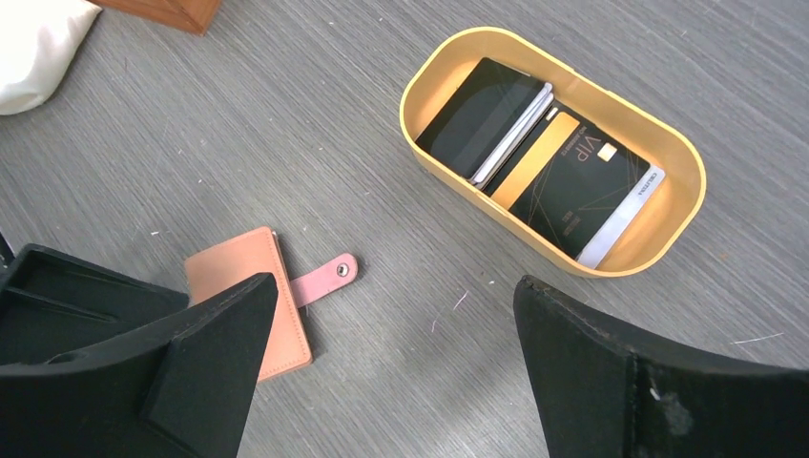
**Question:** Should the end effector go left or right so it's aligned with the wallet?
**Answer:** left

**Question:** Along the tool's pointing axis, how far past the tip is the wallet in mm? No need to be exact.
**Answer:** 100

